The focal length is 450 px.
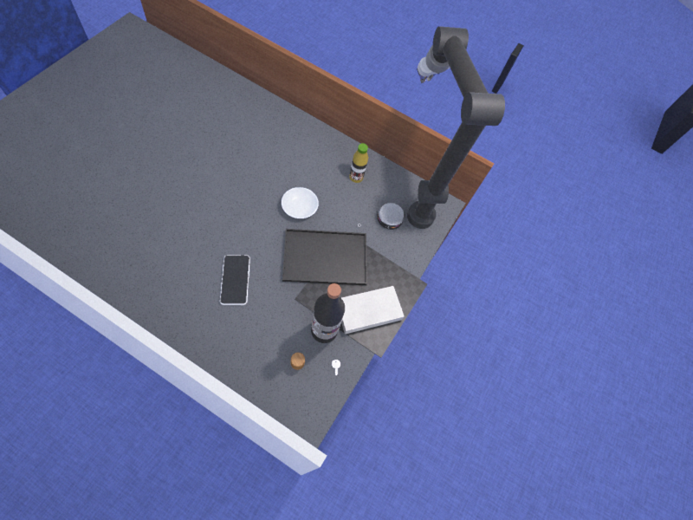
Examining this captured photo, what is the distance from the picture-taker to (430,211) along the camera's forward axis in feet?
4.60

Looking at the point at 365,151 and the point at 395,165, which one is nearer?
the point at 365,151

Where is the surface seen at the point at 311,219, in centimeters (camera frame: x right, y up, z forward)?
(-11.1, 12.8, 143.0)

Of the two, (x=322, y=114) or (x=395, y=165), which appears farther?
(x=322, y=114)

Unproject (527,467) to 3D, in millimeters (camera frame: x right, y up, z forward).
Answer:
(712, -814, 1770)

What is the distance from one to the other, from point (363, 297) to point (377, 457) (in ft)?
2.54

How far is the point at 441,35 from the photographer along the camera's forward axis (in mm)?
1154

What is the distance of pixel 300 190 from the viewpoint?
4.751 ft

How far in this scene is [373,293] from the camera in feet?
4.29

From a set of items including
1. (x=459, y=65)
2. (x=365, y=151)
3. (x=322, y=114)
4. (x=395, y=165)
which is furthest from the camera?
(x=322, y=114)

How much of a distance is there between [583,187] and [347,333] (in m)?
1.82

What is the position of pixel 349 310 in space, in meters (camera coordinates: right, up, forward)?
(0.009, -0.143, 1.275)

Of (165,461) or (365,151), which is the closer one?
(365,151)

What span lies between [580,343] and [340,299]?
4.780ft

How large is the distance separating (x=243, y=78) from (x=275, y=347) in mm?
1018

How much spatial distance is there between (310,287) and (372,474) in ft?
2.75

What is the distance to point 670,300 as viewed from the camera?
2187 millimetres

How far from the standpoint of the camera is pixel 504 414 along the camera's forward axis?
185.0 cm

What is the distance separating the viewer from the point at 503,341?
199.0cm

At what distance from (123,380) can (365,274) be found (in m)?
1.08

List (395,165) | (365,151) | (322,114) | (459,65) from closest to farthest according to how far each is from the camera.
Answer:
(459,65)
(365,151)
(395,165)
(322,114)

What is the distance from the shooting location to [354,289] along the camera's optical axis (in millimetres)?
1339

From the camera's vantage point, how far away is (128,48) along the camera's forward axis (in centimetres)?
165.8
